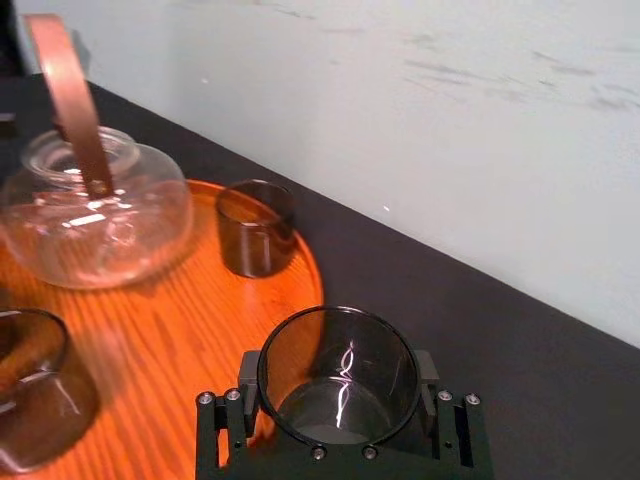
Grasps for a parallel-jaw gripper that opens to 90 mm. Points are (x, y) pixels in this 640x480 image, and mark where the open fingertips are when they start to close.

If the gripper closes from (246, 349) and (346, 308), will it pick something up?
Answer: No

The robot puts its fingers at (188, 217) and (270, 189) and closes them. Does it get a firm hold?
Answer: No

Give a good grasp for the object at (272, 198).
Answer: [[204, 237], [305, 226]]

